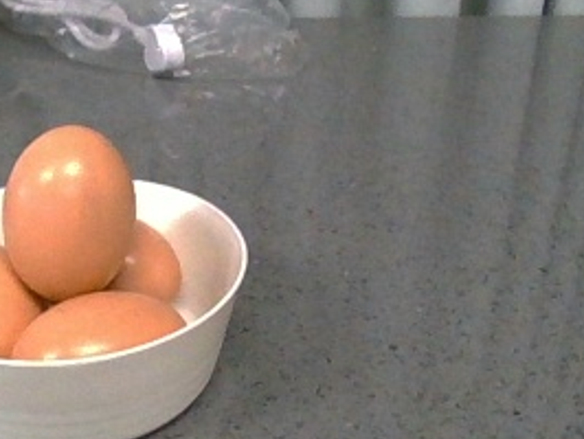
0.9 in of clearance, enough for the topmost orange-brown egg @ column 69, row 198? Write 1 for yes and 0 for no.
0
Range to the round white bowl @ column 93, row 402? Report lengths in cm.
Roughly 25.0 cm.
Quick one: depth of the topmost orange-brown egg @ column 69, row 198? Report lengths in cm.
That's 26.3 cm.
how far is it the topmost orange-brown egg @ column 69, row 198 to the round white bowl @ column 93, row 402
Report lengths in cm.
Around 6.1 cm.
